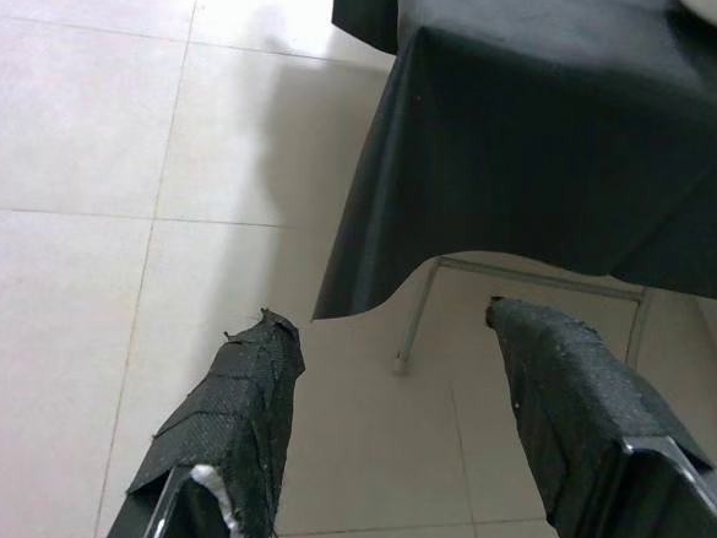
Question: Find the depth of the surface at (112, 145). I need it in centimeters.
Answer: Approximately 98.4 centimeters

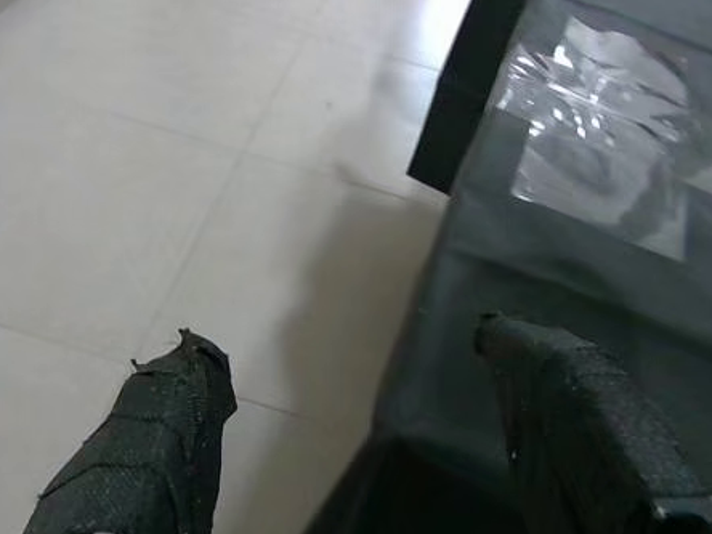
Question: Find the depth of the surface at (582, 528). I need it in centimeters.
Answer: Approximately 6.7 centimeters

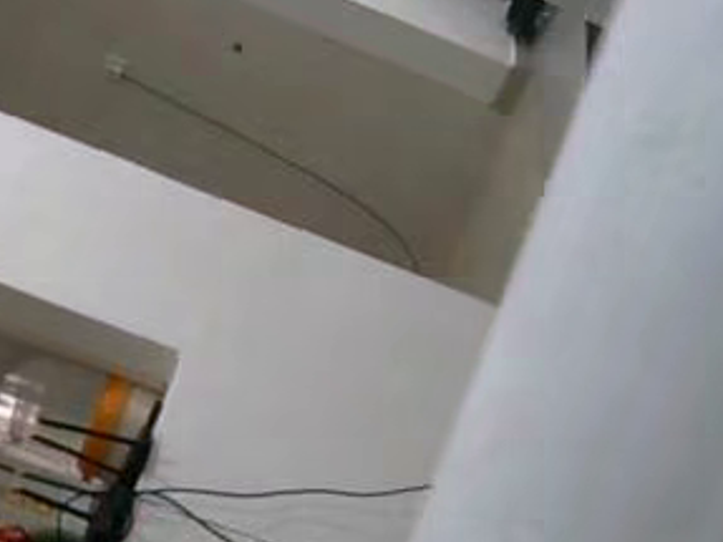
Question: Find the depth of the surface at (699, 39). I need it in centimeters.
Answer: Approximately 8.7 centimeters

